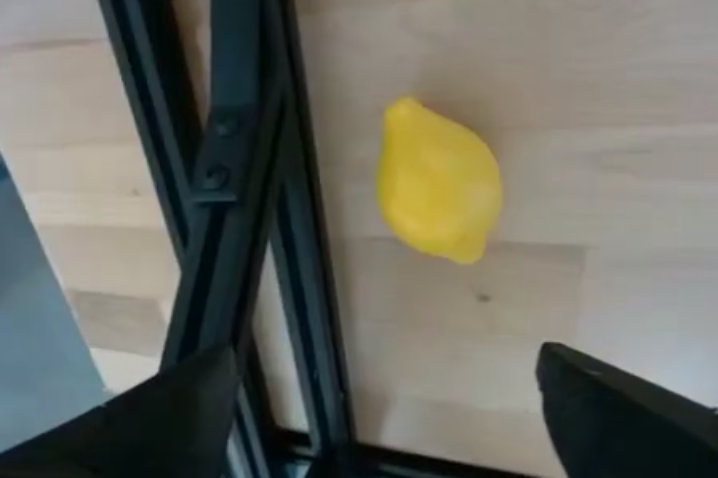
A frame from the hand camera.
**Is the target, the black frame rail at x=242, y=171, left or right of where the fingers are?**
Easy: left.

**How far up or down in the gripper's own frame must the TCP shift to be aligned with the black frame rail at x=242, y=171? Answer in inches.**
The gripper's vertical error to the black frame rail at x=242, y=171, expressed in its own frame, is 1.1 inches up.

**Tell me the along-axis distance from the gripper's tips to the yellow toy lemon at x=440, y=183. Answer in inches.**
About 3.1 inches along the axis.

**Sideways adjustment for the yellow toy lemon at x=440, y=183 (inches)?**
1.1 inches to the right to line up with the yellow toy lemon at x=440, y=183.

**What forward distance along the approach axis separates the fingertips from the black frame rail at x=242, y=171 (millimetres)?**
That'd be 72 millimetres.

